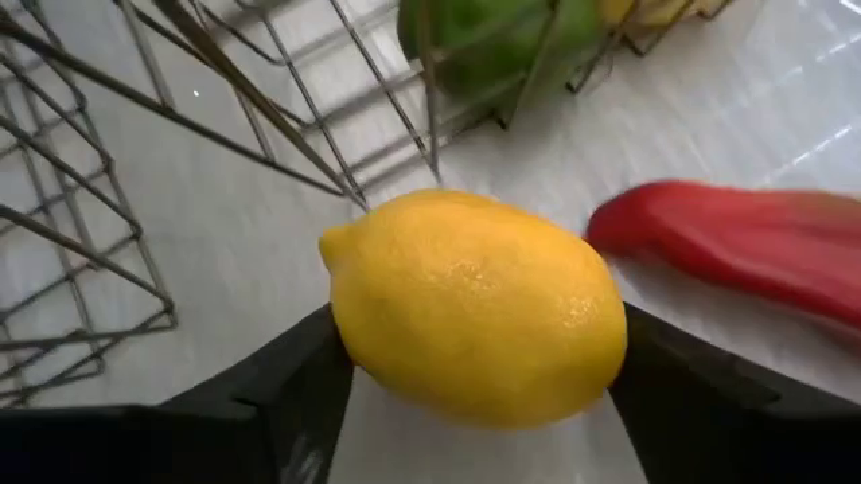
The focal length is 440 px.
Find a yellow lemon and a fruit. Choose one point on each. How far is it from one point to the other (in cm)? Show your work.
Yellow lemon: pixel (474, 303), depth ≈ 8.0 cm
Fruit: pixel (359, 352), depth ≈ 8.6 cm
Offset across the image ≈ 2.4 cm
Depth offset = 8.6 − 8.0 = 0.6 cm
Total distance = √(offset across the image² + depth offset²) = √(2.4² + 0.6²) = 2.5 cm
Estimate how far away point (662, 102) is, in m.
0.147
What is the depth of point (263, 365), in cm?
7.0
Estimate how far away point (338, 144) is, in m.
0.152
